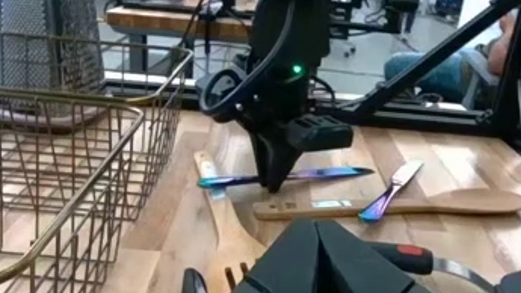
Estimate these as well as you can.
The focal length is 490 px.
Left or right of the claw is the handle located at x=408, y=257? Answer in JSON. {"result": "right"}
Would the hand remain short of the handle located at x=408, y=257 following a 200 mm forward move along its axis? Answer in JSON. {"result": true}
